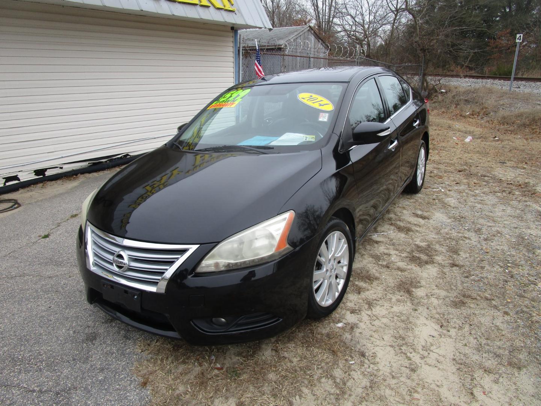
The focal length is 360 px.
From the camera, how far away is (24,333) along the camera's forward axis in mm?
2502

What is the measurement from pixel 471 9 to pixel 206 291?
31.6 m

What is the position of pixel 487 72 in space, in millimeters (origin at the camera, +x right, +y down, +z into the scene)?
(14739, -8859, 24781)

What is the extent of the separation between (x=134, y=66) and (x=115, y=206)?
5.76 m

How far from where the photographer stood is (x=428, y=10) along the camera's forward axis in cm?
2125

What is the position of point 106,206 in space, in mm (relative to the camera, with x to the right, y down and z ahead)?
(-1055, 21, 2344)

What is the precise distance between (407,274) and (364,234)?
520 millimetres

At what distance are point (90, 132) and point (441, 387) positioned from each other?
6666mm

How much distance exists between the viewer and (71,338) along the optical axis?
2445mm

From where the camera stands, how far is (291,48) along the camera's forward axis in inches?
753

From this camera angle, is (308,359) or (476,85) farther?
(476,85)

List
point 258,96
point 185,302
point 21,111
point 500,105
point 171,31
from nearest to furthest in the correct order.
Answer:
point 185,302
point 258,96
point 21,111
point 171,31
point 500,105

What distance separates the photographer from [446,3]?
23.2 m

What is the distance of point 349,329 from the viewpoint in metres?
2.46

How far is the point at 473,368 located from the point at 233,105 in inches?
110

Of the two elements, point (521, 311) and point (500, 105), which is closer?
point (521, 311)

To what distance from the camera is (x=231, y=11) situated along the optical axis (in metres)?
7.84

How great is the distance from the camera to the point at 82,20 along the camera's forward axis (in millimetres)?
6125

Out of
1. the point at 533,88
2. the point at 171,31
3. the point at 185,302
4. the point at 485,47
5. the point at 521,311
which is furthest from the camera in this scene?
the point at 485,47

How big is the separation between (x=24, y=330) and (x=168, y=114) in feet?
20.0

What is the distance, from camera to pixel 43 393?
2033 millimetres

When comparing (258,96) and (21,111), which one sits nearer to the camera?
(258,96)

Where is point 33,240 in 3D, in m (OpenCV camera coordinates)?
(-2.62, 0.41, 4.02)
